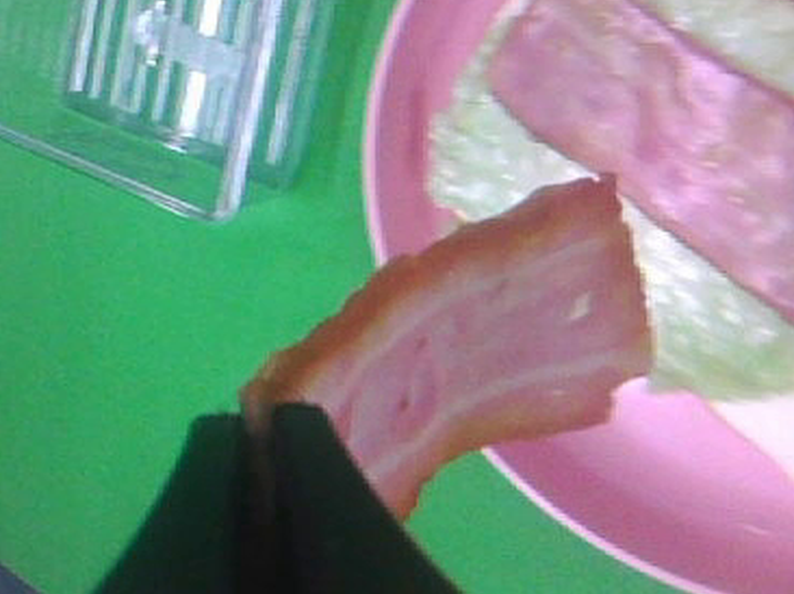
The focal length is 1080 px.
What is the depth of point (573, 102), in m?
0.283
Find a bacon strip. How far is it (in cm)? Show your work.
Position in the image: (710, 150)
Edges: (688, 241), (790, 101)
Size in the image = sqrt((790 - 688)^2 + (241 - 101)^2) = 173 px
True size: about 4.0 cm
Depth = focal length * true size / size in the image = 1080 * 4.0 / 173 = 25.0 cm
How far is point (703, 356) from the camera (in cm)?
27.4
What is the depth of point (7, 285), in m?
0.467
